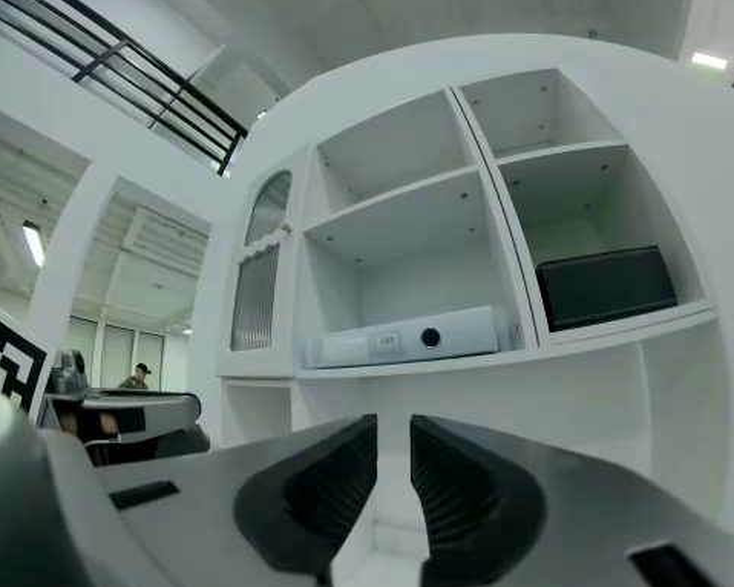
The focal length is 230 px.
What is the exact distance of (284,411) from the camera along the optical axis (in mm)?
662

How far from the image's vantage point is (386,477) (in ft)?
1.62

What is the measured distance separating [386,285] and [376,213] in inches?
9.19

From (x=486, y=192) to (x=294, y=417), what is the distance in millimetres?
517

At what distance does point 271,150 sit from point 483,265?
1.69 m

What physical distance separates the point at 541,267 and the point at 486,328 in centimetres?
11.7

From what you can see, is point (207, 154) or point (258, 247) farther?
point (207, 154)

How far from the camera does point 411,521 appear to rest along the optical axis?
42.4 cm

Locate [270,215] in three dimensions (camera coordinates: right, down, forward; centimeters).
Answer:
(-27.1, -21.8, 62.2)

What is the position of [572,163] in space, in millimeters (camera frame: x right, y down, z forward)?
(353, -240, 290)

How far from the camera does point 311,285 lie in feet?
1.70

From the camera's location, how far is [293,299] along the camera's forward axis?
460 mm

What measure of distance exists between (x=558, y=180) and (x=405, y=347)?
426 millimetres

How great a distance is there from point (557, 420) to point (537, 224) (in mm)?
457

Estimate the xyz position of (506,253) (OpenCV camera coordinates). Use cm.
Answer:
(19.4, -5.9, 28.9)

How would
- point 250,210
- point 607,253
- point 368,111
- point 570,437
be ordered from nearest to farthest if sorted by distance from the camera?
point 607,253
point 570,437
point 250,210
point 368,111

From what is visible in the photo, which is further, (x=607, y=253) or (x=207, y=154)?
(x=207, y=154)

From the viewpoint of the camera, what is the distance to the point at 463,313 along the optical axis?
28.9 cm

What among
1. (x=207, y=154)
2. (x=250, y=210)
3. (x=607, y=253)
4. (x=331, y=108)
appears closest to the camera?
(x=607, y=253)

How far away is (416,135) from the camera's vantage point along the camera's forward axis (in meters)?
0.59

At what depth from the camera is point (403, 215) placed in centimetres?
47.4

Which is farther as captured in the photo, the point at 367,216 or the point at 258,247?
the point at 258,247

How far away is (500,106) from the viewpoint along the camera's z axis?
45.9cm
